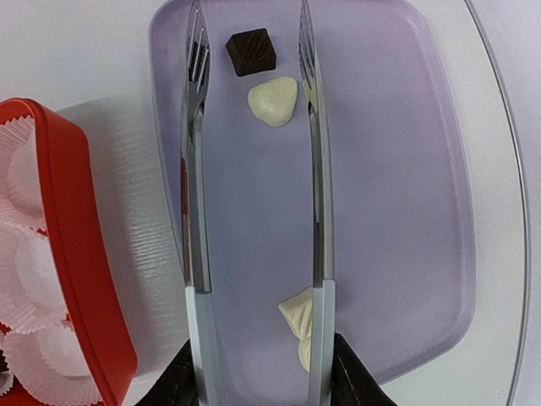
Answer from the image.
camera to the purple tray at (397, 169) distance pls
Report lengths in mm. 194 millimetres
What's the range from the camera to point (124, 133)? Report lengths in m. 0.165 metres
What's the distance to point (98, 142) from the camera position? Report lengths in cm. 16.2 centimetres
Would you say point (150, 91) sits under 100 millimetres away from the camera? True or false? False
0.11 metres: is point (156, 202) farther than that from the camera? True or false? True
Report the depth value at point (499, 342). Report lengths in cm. 22.7 centimetres
